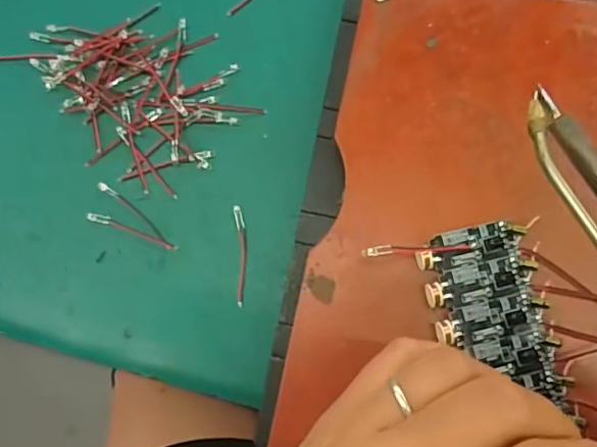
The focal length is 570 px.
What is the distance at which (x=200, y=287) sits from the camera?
282 millimetres

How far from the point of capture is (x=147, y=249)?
0.940ft

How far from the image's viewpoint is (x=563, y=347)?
0.231m

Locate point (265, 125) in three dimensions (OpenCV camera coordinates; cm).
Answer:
(-1.7, -5.1, 29.6)

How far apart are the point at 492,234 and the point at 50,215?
216mm

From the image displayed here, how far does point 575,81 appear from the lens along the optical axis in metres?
0.258

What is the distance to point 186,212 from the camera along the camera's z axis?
11.40 inches

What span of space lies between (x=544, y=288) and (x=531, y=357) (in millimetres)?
29

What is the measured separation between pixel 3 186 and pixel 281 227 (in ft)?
0.482

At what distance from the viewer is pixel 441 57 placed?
26.2 cm

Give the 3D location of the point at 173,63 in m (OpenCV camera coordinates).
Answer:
(-0.066, -0.085, 0.303)

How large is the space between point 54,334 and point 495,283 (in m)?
0.209

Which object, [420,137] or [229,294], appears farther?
[229,294]

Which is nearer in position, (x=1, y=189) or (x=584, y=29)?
(x=584, y=29)

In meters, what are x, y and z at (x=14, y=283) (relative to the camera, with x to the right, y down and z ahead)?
(-0.143, 0.030, 0.288)

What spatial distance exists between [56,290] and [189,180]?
0.281 ft

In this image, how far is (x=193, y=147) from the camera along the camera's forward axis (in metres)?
0.293

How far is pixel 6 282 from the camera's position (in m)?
0.288

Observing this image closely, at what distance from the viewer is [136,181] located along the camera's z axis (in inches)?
11.58

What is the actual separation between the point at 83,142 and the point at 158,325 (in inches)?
4.08

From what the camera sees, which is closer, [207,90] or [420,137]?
[420,137]
